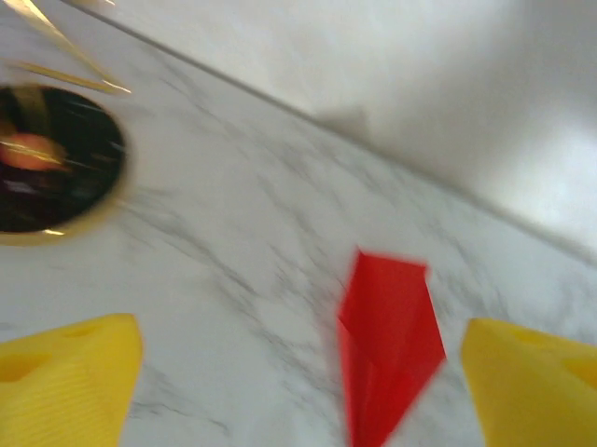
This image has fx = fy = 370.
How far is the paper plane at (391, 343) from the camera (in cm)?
33.2
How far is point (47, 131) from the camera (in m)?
0.316
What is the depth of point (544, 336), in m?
0.078
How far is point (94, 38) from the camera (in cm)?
40.6
